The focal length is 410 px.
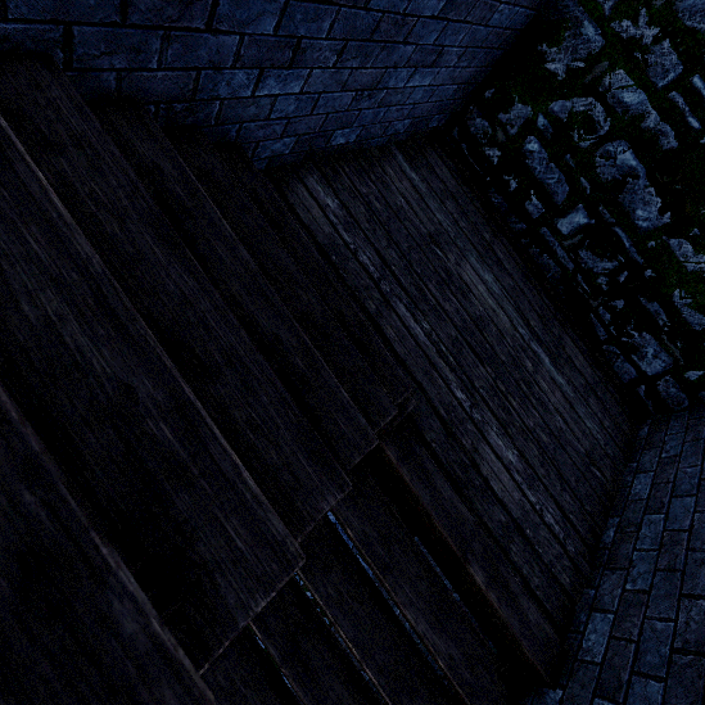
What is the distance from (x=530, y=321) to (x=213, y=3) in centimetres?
361

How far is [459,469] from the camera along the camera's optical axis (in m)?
2.96

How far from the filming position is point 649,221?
3.64 meters

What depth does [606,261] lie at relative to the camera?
4.03m

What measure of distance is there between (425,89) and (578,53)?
139cm

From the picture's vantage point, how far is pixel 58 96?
147 cm

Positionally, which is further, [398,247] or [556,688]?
[398,247]

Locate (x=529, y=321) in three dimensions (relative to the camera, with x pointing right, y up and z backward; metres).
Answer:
(1.82, 0.33, -4.12)

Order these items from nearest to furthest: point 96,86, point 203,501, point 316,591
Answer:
point 203,501
point 96,86
point 316,591

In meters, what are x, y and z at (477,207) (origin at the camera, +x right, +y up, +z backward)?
(1.39, 1.62, -4.43)

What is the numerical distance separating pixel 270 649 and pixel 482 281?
10.9ft

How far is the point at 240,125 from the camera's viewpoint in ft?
8.14

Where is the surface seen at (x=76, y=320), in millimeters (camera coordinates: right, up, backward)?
(-701, 86, -1080)

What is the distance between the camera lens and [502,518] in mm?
2995

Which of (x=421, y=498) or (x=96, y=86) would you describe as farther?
(x=421, y=498)

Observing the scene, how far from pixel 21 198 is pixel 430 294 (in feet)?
9.35

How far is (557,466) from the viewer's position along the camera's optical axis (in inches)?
138

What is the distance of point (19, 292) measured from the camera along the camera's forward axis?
3.42ft

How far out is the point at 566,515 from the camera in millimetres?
3359

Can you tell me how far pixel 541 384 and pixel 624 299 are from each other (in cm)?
136

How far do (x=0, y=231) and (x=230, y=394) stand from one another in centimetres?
73

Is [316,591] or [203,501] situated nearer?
[203,501]

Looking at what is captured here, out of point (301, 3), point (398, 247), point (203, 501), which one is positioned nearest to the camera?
point (203, 501)
